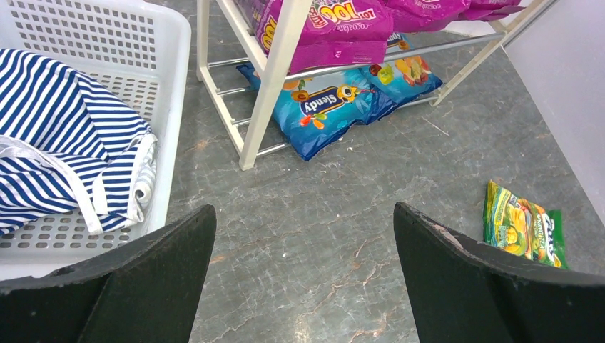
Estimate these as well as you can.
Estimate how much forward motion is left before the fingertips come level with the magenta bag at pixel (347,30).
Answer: 21.3 cm
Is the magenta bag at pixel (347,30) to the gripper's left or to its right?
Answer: Right
